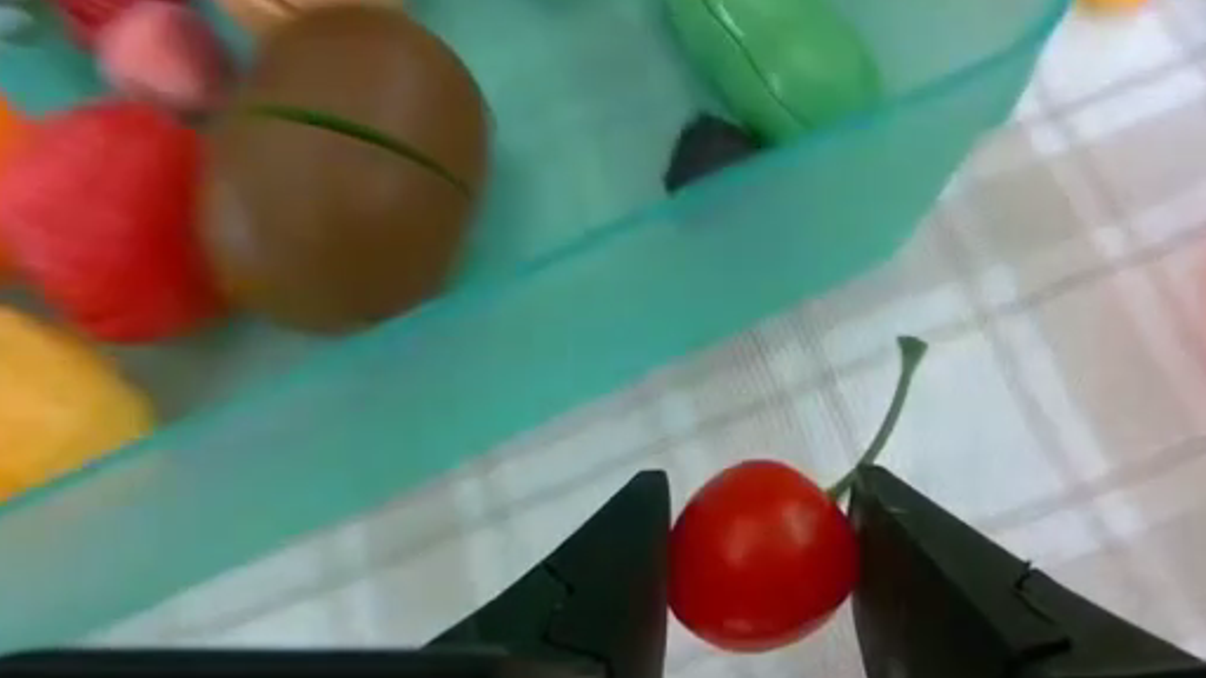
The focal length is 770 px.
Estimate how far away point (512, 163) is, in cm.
18.2
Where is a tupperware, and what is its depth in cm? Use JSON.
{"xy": [615, 271], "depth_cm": 10.9}
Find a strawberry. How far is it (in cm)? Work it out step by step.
Position in the image: (90, 198)
Opposite edges: (85, 106), (113, 339)
Size in the image = √((113 - 85)² + (339 - 106)²) = 235 px
Actual size ≈ 4.6 cm
Depth = focal length × actual size / size in the image = 770 × 4.6 / 235 = 15.1 cm
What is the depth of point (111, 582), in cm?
13.3
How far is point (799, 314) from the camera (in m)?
0.164
